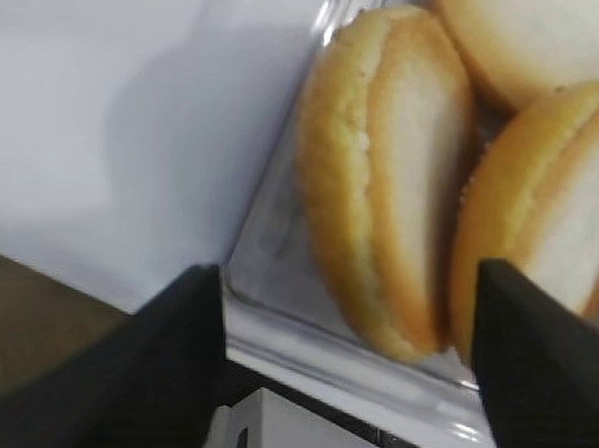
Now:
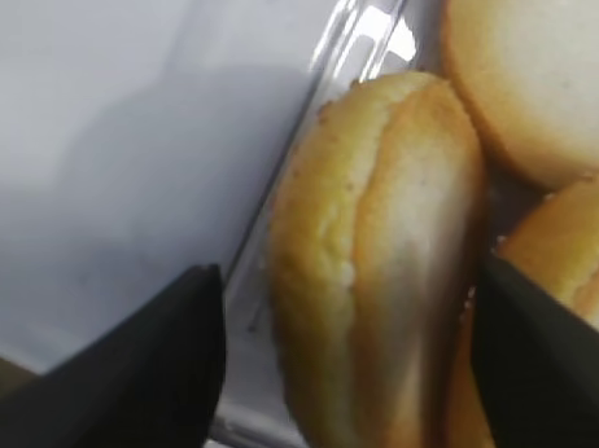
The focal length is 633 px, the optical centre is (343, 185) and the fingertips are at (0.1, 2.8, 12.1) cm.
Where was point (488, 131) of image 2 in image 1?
[475, 69]
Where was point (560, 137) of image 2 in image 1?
[537, 73]
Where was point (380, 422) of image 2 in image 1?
[395, 271]
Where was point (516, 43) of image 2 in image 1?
out of view
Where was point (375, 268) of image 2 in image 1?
[385, 145]
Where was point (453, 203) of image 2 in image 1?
[446, 121]
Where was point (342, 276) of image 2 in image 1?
[360, 142]
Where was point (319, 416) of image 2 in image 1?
[343, 257]
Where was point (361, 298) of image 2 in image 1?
[375, 163]
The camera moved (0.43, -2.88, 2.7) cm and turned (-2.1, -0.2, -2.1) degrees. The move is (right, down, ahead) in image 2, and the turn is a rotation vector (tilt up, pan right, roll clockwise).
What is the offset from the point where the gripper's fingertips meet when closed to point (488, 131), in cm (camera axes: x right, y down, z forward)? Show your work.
Same point in image 1: (475, 69)
Lens distortion: small
Corrected for the turn = (475, 69) rotated by (2.1, 0.2, 2.1) degrees = (483, 50)
Shift in y = 50 − 131 = -81 px
Pixels from centre = 50 − 185 = -135 px
Depth = (focal length × move down − pixels from centre × move ahead) ÷ shift = (633 × (-2.88) − (-135) × 2.7) ÷ (-81) = (-1823.04 − (-364.5)) ÷ (-81) = -1458.54 ÷ (-81) = 18.0 cm
Right of the camera = (x − centre x) × depth ÷ focal length = (488 − 343) × 18.0 ÷ 633 = 4.1 cm
Down from the camera = (y − centre y) × depth ÷ focal length = (131 − 185) × 18.0 ÷ 633 = -1.5 cm
From the fingertips = (right, down, depth) − fingertips = (4.1, -1.5, 18.0) − (0.1, 2.8, 12.1) = (4.0, -4.3, 5.9) cm
Is that point where the fingertips would close? no
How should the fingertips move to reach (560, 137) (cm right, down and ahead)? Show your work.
Same point in image 1: (537, 73)
Lens distortion: small
Corrected for the turn = (537, 73) rotated by (2.1, 0.2, 2.1) degrees = (545, 56)
Shift in y = 56 − 137 = -81 px
Pixels from centre = 56 − 185 = -129 px
Depth = (focal length × move down − pixels from centre × move ahead) ÷ shift = (633 × (-2.88) − (-129) × 2.7) ÷ (-81) = (-1823.04 − (-348.3)) ÷ (-81) = -1474.74 ÷ (-81) = 18.2 cm
Right of the camera = (x − centre x) × depth ÷ focal length = (560 − 343) × 18.2 ÷ 633 = 6.2 cm
Down from the camera = (y − centre y) × depth ÷ focal length = (137 − 185) × 18.2 ÷ 633 = -1.4 cm
From the fingertips = (right, down, depth) − fingertips = (6.2, -1.4, 18.2) − (0.1, 2.8, 12.1) = (6.1, -4.2, 6.1) cm
Is that point where the fingertips would close? no
